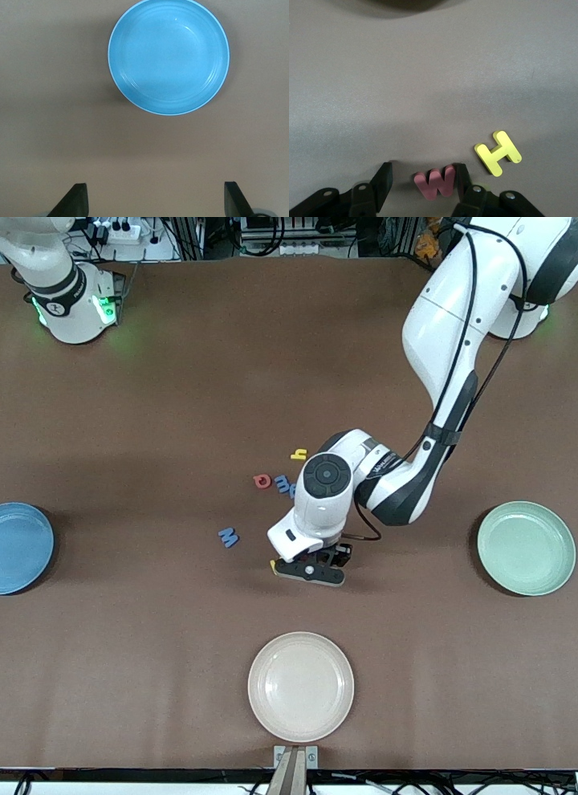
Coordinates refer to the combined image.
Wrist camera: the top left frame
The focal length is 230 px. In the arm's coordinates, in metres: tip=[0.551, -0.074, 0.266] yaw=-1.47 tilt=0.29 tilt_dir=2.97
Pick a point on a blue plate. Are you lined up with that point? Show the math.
Blue plate: at (169, 55)
Spot straight below the gripper: (176, 76)
Gap right in the picture: about -0.012 m
Gap up in the picture: about 0.037 m
Picture right, in the arm's axes = (cos(yaw), sin(yaw)) = (cos(-1.47), sin(-1.47)) = (0.101, -0.995)
Picture up, in the arm's axes = (-sin(yaw), cos(yaw)) = (0.995, 0.101)
Move = gap right * picture right + gap up * picture up = -0.012 * (0.101, -0.995) + 0.037 * (0.995, 0.101) = (0.036, 0.016) m
New position = tip + move = (0.551, -0.074) + (0.036, 0.016) = (0.587, -0.058) m
Length of the move = sqrt(0.036^2 + 0.016^2) = 0.039 m
Lined up (within 0.02 m)? 0.039 >= 0.02, so no
